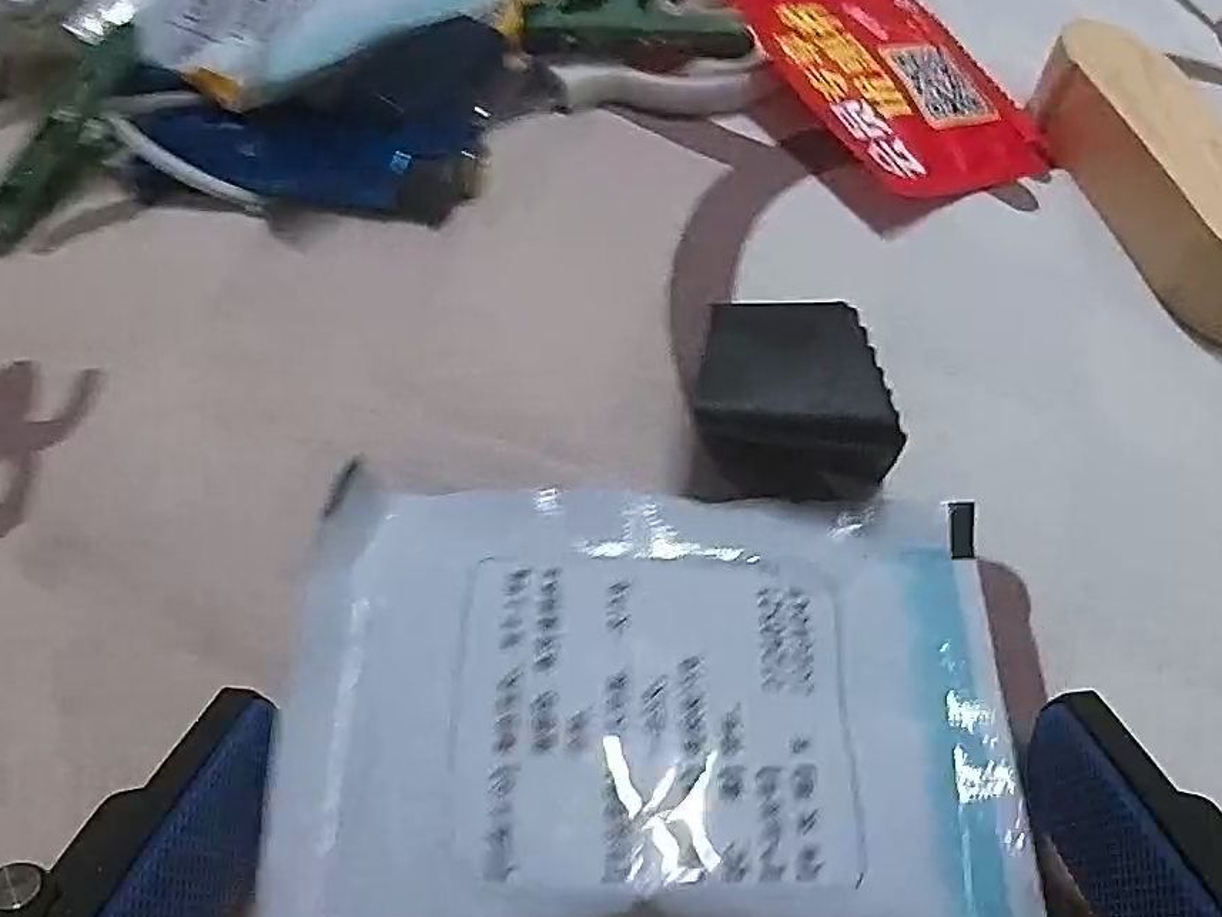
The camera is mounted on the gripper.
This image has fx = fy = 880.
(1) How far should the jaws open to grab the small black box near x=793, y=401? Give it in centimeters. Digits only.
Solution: 2.8
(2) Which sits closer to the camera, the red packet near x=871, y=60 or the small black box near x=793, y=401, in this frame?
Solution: small black box
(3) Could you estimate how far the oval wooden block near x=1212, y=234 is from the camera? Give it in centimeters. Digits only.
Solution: 14.9
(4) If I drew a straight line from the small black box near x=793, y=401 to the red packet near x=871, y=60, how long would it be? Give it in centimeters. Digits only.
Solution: 9.9
